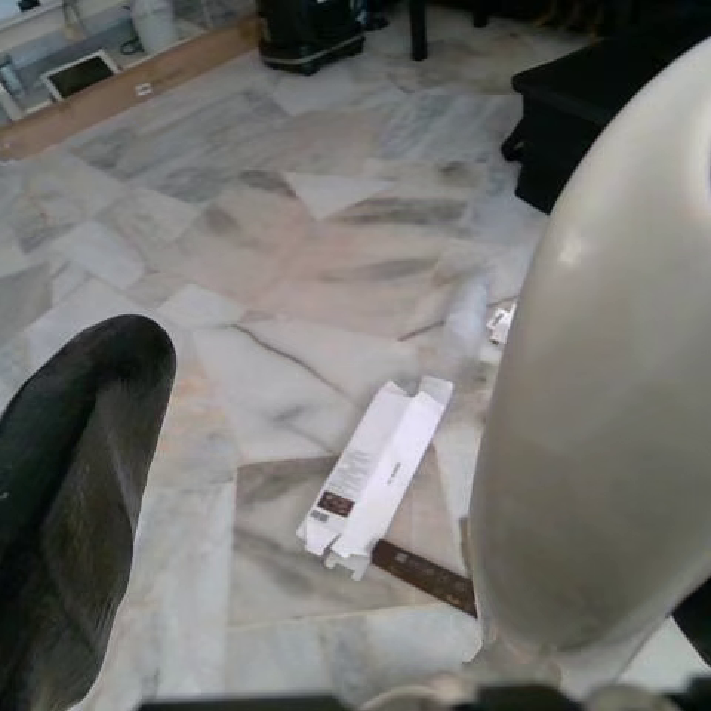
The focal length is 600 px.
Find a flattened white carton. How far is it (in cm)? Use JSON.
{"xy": [379, 468], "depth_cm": 86.3}
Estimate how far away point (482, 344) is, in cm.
102.5
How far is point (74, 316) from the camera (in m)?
1.31
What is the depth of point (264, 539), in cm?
86.5
